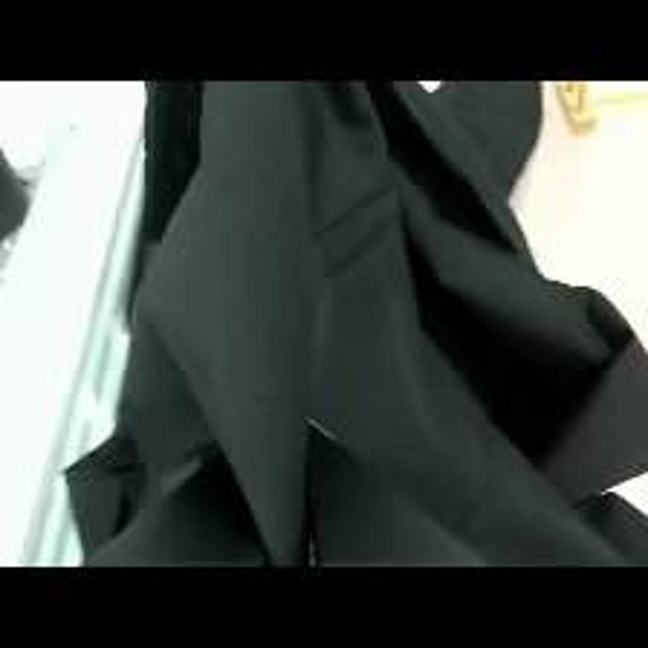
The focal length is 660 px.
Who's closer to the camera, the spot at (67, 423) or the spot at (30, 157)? The spot at (67, 423) is closer to the camera.
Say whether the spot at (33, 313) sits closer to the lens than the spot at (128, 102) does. yes
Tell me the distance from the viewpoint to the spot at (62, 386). 21.6 inches, roughly.
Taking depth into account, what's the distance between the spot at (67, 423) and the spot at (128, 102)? Estimated: 17.8 inches.
